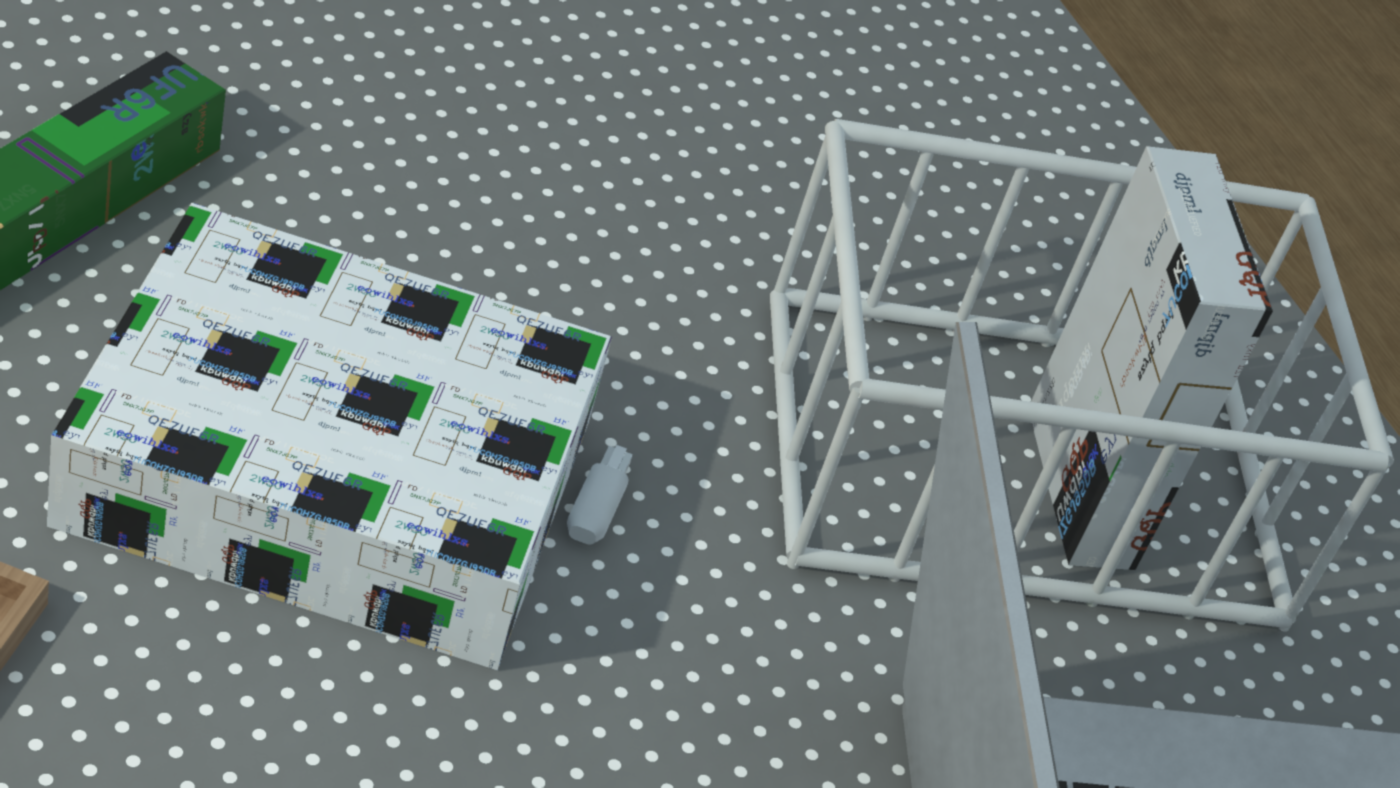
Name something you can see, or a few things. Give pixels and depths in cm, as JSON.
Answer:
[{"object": "plug", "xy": [599, 496], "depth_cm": 109.6}]

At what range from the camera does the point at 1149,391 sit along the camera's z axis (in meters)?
1.07

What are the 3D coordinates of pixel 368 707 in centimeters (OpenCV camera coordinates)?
(-13.6, 12.9, 100.4)

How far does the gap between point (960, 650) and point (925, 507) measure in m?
0.18

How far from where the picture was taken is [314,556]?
3.304 ft

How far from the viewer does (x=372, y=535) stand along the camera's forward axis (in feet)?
3.25

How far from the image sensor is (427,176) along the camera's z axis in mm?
1242

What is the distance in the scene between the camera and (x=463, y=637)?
3.350ft

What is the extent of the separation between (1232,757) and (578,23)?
0.55 m

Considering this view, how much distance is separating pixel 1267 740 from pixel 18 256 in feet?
1.98

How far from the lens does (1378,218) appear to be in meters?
2.91

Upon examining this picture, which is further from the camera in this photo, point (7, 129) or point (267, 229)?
point (7, 129)

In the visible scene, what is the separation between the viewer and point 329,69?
1284mm

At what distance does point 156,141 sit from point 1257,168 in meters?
2.00

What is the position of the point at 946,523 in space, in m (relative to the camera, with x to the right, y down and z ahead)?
(0.094, 0.050, 0.935)

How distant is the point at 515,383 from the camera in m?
1.07

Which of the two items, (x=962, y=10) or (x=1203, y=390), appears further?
(x=962, y=10)

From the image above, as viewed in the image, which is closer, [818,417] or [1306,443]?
[1306,443]
